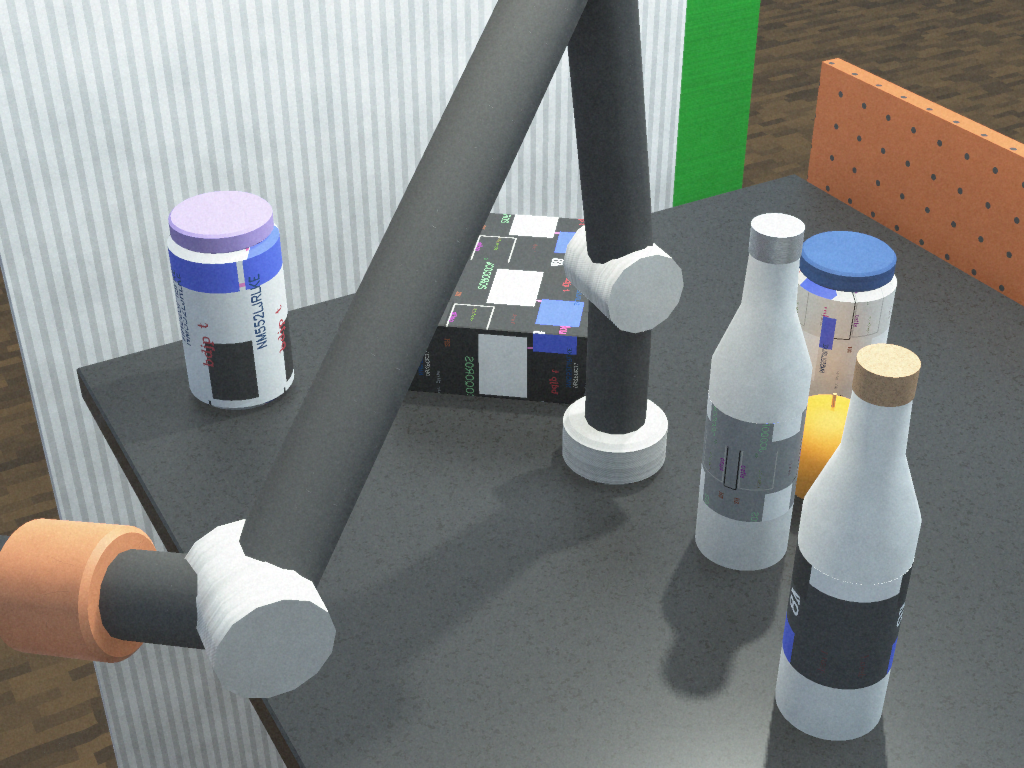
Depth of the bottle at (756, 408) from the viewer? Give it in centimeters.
81.4
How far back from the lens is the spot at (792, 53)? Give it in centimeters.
405.0
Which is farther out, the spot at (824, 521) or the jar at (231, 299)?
jar at (231, 299)
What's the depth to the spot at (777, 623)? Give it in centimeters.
84.2
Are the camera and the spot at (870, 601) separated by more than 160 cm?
no
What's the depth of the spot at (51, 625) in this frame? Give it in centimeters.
63.5
